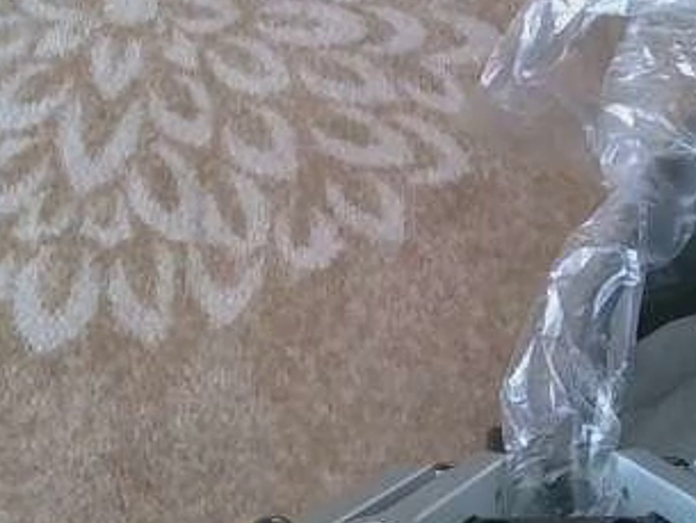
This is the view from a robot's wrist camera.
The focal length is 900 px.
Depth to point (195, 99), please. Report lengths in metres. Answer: 0.547 m.
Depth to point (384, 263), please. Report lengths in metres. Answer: 0.503 m.
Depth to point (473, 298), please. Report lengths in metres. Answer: 0.495 m.
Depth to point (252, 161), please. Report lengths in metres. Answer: 0.529 m.
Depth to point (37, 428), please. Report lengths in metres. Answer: 0.459 m.
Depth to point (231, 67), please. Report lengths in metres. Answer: 0.559 m.
